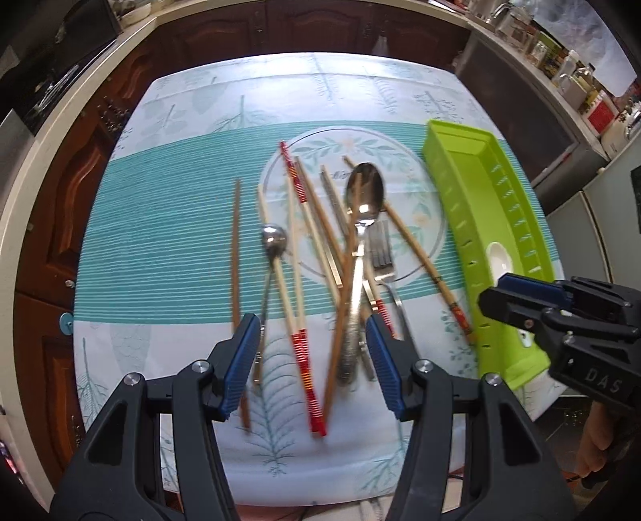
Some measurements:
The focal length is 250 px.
nearer of the green utensil tray near (473,168) and the fork near (381,249) = fork
camera-to-small metal spoon near (275,241) distance (mm) = 215
the large metal spoon near (363,200) camera range (mm) = 226
the point at (182,386) z-depth (mm) = 63
the small metal spoon near (275,241) → the fork near (381,249) length (mm) = 98
depth reading for the point at (203,86) (mm) = 320
the point at (158,142) observed depth (mm) = 271
